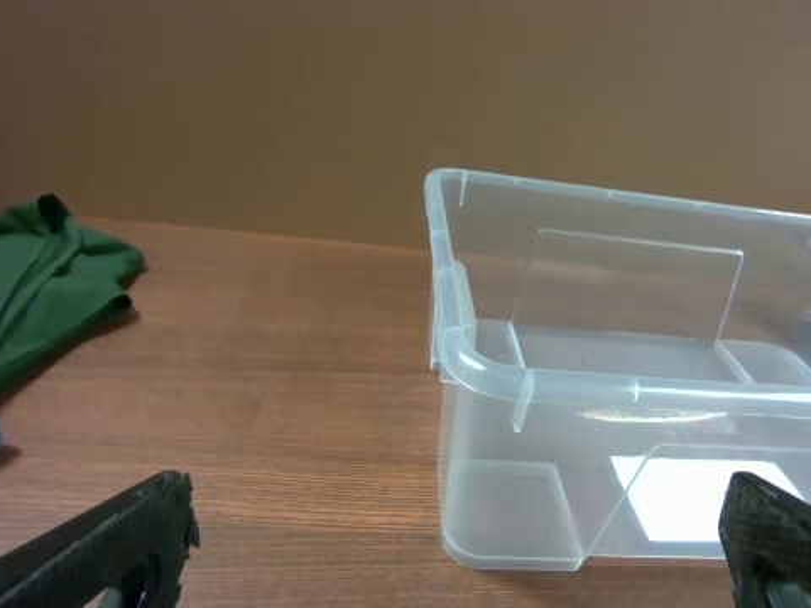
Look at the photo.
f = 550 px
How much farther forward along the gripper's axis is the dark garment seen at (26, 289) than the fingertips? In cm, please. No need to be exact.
27
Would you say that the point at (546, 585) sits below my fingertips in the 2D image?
yes
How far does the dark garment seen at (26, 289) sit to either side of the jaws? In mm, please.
left by 298
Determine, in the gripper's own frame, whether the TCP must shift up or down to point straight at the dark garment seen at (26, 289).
down
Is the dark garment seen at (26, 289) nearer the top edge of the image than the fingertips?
yes
